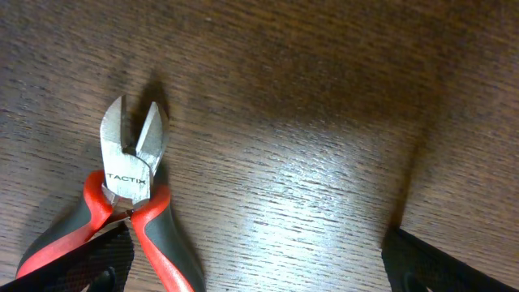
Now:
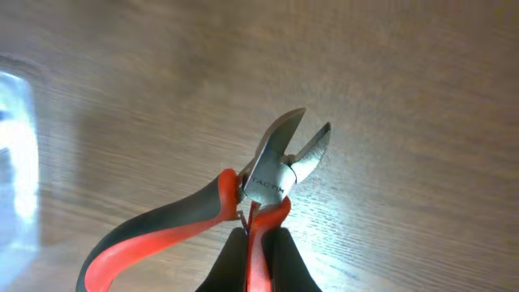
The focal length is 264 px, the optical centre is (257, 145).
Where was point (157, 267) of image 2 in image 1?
out of view
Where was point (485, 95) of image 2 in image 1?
out of view
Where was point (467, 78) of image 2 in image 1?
out of view
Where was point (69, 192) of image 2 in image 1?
out of view
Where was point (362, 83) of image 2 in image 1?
out of view
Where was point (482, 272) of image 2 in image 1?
out of view
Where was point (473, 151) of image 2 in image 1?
out of view
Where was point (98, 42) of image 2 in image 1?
out of view
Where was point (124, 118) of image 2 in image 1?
out of view
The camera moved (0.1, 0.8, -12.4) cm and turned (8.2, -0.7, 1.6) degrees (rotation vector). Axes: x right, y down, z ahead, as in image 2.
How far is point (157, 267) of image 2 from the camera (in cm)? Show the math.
Match in image 1: out of view, so can't triangulate
Depth ≈ 24.5 cm
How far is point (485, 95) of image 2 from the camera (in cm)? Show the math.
Match in image 1: out of view, so can't triangulate
Depth ≈ 18.5 cm
